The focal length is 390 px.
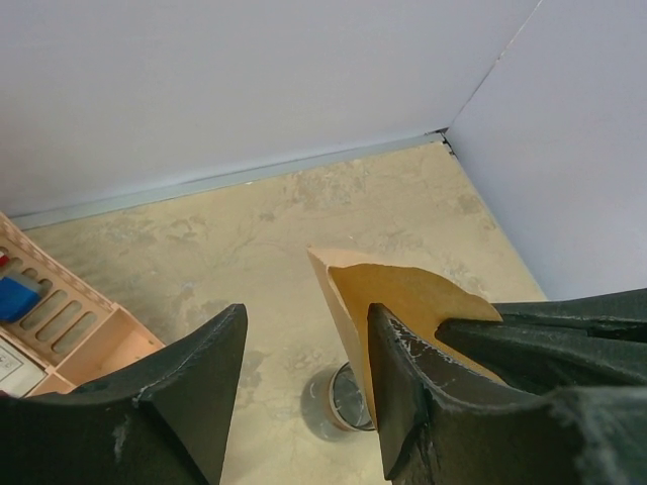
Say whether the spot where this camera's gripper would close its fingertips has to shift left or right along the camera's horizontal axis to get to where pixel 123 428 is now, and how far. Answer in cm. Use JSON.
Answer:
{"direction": "left", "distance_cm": 2.1}

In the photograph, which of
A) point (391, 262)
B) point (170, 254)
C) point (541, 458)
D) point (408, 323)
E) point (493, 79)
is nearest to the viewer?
point (541, 458)

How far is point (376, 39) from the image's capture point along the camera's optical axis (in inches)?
21.39

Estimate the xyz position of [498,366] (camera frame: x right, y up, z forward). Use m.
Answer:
(0.061, -0.043, 0.141)

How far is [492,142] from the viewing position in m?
0.748

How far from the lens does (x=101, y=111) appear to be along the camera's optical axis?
1.493 ft

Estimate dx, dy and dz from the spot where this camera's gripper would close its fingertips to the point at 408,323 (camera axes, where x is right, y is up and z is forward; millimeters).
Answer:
(39, -5, 5)

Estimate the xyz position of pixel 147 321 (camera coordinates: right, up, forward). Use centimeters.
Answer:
(-23.3, -9.7, 50.2)

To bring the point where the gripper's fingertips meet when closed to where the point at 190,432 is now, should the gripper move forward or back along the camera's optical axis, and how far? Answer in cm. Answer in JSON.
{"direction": "back", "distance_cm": 6.6}

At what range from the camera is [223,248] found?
1.886 ft

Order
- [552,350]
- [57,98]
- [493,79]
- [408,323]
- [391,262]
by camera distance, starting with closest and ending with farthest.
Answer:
[552,350] < [408,323] < [57,98] < [391,262] < [493,79]

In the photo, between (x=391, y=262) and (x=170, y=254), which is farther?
(x=391, y=262)

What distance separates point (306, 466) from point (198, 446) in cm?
44.5

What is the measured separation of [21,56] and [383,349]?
45.4 centimetres

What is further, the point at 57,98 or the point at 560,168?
the point at 560,168

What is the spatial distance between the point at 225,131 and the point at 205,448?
1.759 feet

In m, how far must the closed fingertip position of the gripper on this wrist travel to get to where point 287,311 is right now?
0.416

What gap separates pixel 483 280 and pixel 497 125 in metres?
0.295

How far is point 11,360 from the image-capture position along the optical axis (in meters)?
0.408

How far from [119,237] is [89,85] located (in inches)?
8.05

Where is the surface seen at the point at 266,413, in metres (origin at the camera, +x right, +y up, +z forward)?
(-0.078, -0.210, 0.489)

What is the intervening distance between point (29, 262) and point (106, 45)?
286 mm

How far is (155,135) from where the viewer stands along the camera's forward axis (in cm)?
52.0

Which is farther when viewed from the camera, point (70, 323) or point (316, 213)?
point (316, 213)

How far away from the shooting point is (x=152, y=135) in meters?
0.518

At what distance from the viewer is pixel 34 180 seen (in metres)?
0.498

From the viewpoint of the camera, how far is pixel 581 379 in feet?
0.401
